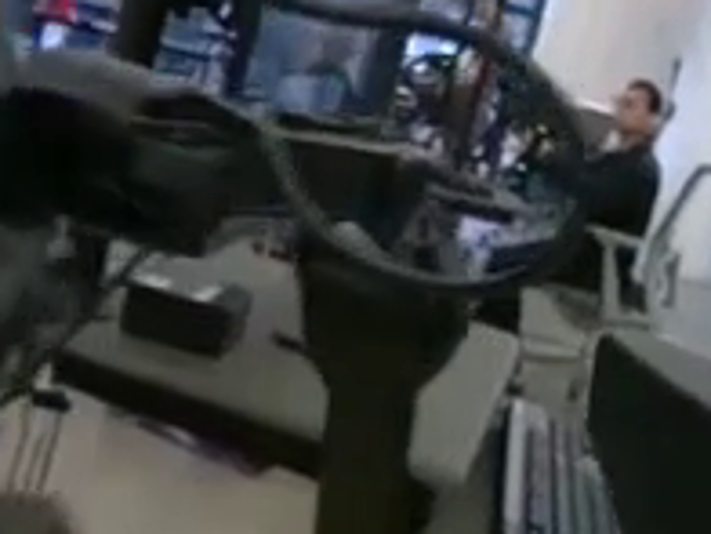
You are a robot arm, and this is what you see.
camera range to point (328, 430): 66 centimeters
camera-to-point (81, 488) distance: 301 centimeters
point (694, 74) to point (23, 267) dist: 531 centimeters
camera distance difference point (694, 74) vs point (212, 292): 415 centimeters
